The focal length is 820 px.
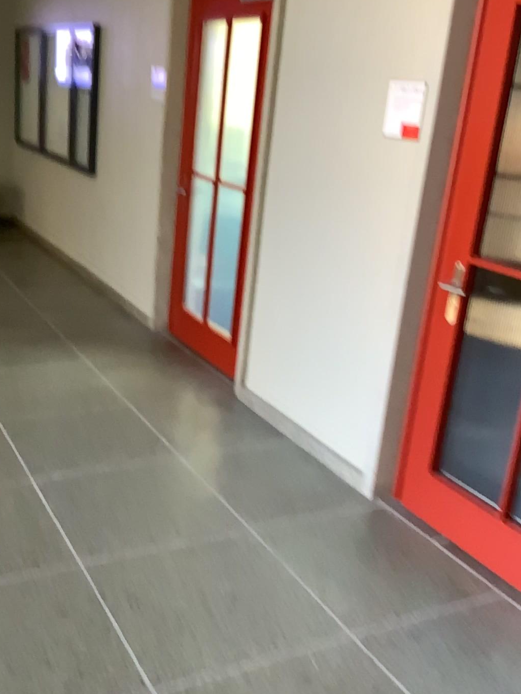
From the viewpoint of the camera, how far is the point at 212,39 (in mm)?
4670

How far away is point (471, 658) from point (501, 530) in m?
0.56

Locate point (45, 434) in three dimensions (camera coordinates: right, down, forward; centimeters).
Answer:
(-104, 42, 389)

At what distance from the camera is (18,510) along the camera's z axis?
10.5 feet

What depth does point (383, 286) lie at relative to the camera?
3.44 m

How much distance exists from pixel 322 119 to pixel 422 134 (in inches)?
28.6

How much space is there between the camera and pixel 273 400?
4271 mm

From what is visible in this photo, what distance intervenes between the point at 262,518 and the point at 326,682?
97 centimetres

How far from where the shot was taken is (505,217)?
4.29 m

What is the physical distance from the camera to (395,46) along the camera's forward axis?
3.28 meters

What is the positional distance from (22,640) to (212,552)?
814 millimetres

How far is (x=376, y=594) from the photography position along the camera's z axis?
2903mm

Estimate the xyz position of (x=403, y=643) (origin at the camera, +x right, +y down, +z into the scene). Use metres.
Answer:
(0.46, 0.96, 2.65)

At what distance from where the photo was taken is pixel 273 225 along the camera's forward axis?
13.7 feet

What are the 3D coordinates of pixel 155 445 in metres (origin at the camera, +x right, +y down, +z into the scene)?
(-0.50, 0.48, 3.90)

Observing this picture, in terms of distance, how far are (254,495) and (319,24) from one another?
214 cm

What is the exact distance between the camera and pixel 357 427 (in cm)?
366

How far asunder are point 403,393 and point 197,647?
1.37 metres
